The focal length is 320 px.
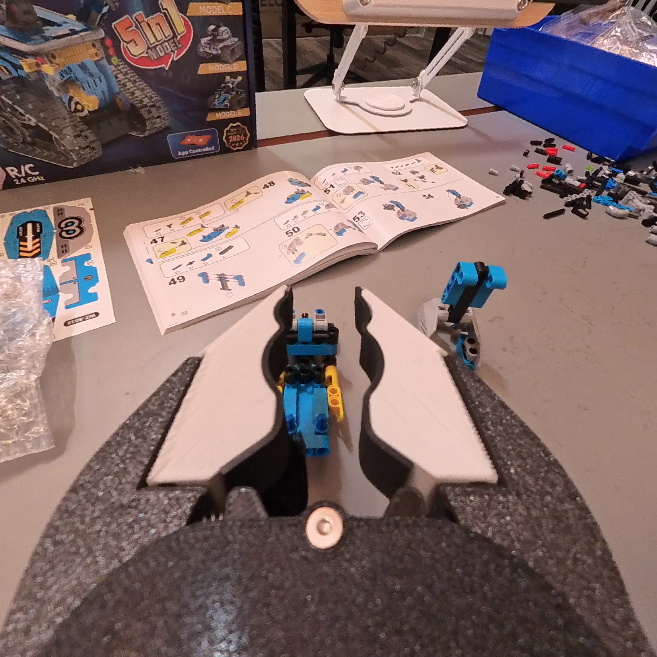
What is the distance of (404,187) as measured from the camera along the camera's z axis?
1.136ft

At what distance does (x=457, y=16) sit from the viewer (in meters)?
0.346

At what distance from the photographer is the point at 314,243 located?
0.861ft

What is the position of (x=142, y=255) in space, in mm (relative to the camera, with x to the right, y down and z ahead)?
(-152, -60, 260)

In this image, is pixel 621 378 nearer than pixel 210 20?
Yes

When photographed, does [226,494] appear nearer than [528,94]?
Yes

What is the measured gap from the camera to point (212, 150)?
363 millimetres

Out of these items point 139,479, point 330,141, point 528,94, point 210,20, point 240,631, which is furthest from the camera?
point 528,94

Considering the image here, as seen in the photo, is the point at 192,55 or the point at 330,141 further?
the point at 330,141

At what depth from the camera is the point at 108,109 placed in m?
0.289

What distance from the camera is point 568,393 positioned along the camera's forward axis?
8.44 inches

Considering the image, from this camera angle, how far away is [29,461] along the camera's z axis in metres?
0.169

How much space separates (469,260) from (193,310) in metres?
0.239

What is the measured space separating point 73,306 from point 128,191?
149mm

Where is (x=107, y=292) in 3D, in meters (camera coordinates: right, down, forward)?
(-0.165, -0.028, 0.238)

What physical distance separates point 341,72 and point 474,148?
21.4cm

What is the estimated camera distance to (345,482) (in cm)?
17.4

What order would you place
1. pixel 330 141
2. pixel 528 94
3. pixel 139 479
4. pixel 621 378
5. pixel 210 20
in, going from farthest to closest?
1. pixel 528 94
2. pixel 330 141
3. pixel 210 20
4. pixel 621 378
5. pixel 139 479

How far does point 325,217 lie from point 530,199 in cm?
25.1

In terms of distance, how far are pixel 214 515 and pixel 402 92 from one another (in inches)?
25.41

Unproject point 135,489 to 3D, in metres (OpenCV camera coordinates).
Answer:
(-0.036, 0.030, 0.061)

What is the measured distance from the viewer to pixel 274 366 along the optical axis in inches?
3.85

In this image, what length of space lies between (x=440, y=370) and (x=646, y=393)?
0.747 feet
